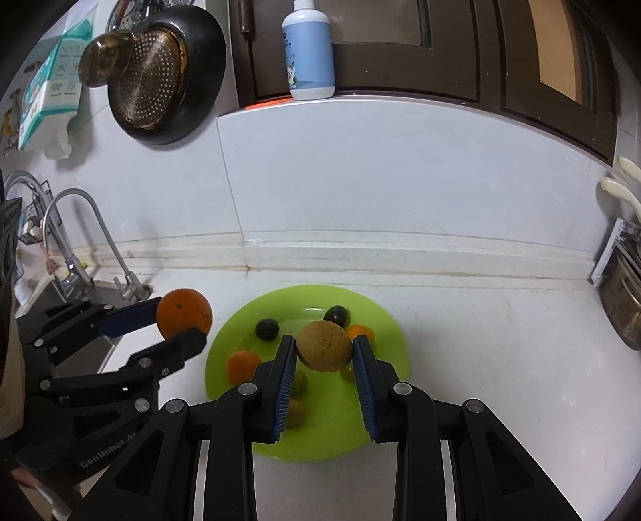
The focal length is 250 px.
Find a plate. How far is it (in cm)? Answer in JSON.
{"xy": [332, 429], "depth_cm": 18.9}
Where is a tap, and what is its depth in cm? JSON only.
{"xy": [134, 288], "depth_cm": 35.5}
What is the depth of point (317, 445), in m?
0.176
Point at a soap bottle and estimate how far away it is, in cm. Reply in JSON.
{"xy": [310, 73], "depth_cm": 21.9}
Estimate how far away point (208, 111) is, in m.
0.241
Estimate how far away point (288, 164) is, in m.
0.293
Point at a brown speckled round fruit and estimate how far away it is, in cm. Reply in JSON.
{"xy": [323, 346], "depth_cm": 10.4}
